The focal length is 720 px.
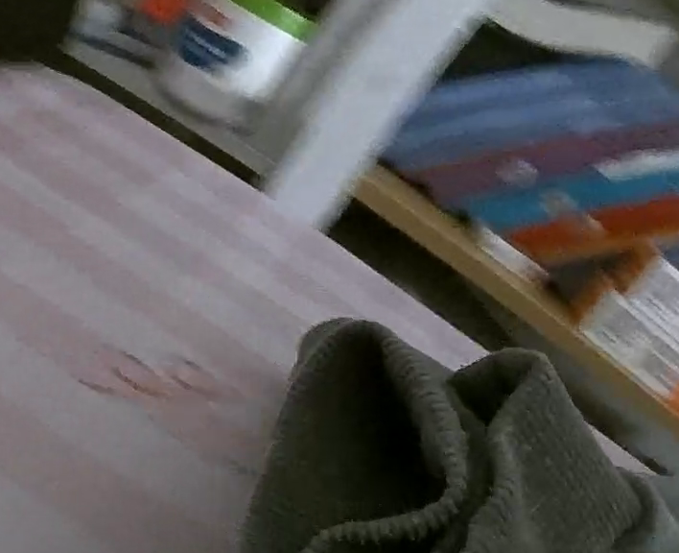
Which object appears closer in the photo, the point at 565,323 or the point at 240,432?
the point at 240,432

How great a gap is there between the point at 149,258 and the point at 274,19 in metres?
0.26

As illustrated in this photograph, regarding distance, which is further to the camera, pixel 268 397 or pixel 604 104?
pixel 604 104

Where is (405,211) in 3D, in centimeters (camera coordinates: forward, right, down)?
(47.3, 4.2, -4.3)

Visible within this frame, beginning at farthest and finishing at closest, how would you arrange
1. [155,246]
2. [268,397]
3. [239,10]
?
[239,10] > [155,246] > [268,397]

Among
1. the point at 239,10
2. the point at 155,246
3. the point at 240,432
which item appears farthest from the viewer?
the point at 239,10

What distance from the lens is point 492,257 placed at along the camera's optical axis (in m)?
0.50

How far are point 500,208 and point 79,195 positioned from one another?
31.4 centimetres

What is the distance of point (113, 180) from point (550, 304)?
0.31 m

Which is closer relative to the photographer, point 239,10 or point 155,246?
point 155,246

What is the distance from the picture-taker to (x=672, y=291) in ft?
1.52

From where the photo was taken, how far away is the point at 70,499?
16.8 centimetres

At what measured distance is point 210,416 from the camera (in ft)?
0.77

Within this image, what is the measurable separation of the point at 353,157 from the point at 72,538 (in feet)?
1.05

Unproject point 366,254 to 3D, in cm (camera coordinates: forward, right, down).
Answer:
(51.5, 1.9, -1.5)

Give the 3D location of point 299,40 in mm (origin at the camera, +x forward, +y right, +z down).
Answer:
(497, -33, -170)

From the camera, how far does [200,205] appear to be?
1.248 ft

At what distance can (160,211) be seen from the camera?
0.34m

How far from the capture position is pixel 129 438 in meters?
0.20

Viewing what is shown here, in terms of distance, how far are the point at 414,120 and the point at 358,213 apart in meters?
0.08

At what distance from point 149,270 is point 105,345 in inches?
2.51

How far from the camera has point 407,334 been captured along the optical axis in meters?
0.40

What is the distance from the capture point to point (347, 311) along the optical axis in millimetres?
375
